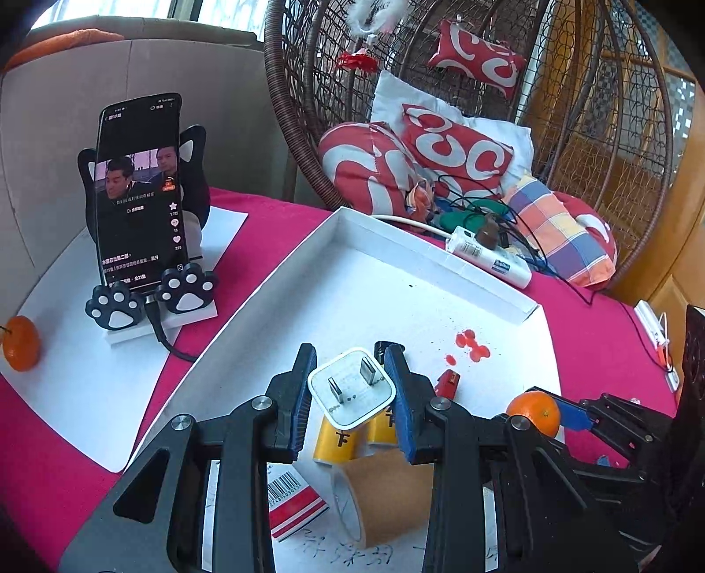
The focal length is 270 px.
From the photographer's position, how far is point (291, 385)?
0.292ft

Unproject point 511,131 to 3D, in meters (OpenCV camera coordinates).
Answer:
(0.546, -0.527, 0.675)

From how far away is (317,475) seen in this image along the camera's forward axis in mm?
131

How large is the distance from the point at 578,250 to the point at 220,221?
2.099 feet

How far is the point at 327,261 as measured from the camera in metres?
0.26

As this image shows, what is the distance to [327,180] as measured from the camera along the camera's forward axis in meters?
0.35

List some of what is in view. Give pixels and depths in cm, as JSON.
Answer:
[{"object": "white plug", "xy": [351, 390], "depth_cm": 9.2}]

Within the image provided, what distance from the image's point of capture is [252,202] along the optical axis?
317 millimetres

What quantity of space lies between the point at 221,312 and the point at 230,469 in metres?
0.17

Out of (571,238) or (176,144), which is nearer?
(176,144)

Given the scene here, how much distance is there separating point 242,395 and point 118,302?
10.6 centimetres

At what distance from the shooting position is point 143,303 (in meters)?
0.15

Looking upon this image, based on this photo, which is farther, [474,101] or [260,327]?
[474,101]

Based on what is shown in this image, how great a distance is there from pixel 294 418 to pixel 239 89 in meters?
0.67

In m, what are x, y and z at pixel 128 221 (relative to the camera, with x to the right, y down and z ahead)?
(-0.153, -0.047, 0.139)

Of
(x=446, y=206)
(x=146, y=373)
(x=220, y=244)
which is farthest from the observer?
(x=446, y=206)

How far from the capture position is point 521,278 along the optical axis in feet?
1.04

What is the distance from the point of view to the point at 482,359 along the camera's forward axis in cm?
22.5
